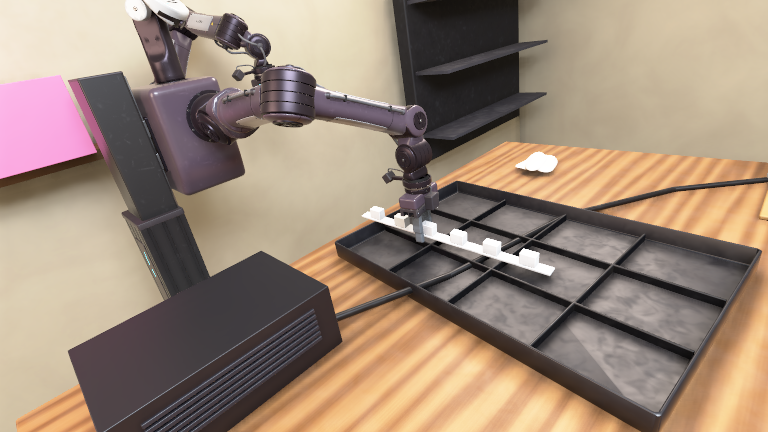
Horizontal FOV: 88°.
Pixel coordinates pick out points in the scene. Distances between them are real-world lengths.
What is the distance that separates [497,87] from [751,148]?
1423mm

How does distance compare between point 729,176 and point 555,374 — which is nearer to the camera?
point 555,374

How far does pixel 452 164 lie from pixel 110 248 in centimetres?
190.2

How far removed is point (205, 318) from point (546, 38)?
9.309 feet

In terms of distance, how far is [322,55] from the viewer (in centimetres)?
173.8

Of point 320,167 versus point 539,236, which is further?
point 320,167

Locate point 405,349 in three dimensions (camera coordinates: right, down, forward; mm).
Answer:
(38, 238, 708)

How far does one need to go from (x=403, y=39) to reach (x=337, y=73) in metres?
0.395

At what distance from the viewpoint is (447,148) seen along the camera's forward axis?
2309 mm

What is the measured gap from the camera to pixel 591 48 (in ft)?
8.335

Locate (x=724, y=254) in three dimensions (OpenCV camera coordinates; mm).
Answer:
(668, 76, 779)

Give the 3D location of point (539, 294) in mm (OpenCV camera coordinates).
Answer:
(301, 152, 768)

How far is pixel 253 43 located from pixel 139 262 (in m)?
0.861

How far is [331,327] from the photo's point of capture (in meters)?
0.721

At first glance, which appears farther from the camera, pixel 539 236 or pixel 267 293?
pixel 539 236

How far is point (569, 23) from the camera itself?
8.434ft

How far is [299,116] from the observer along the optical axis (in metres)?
0.675

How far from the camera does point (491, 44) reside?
2.408 m

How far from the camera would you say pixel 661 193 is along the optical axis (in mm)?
1063

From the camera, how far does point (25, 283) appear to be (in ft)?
3.886

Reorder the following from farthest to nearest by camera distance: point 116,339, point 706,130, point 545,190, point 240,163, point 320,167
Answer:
1. point 706,130
2. point 320,167
3. point 545,190
4. point 240,163
5. point 116,339

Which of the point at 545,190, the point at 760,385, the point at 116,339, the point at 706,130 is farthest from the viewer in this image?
the point at 706,130

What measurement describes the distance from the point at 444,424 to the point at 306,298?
289 mm
